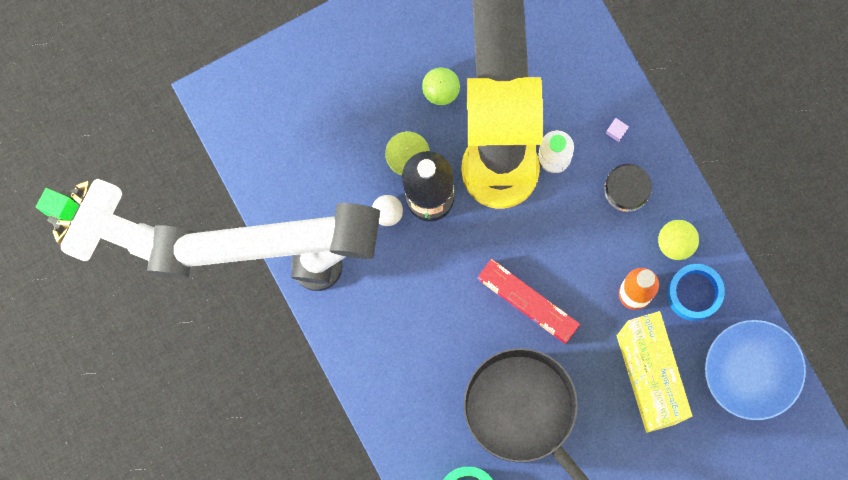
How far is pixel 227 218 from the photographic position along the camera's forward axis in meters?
4.457

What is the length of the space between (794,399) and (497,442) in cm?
53.6

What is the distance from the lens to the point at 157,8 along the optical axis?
4529 millimetres

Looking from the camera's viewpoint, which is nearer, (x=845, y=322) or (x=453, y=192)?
(x=453, y=192)

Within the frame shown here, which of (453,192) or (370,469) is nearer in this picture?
(453,192)

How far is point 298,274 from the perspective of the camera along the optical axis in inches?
138.72

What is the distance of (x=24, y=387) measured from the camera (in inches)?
173.78

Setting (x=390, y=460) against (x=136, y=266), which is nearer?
(x=390, y=460)

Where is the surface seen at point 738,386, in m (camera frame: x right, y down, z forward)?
(0.569, 0.265, 3.597)

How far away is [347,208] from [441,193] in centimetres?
37.8

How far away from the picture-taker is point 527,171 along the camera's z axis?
3.466 meters

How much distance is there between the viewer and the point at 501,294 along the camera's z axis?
3.599 meters

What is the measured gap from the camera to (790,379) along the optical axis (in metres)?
3.575

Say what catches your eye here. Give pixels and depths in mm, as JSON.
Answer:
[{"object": "bowl", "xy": [755, 370], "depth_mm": 3600}, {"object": "box", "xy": [653, 372], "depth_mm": 3330}]

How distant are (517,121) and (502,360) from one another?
24.59 inches

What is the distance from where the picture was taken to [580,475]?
136.22 inches

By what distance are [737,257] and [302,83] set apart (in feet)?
2.837

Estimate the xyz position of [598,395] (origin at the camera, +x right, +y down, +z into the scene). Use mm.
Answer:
(316, 282, 3604)
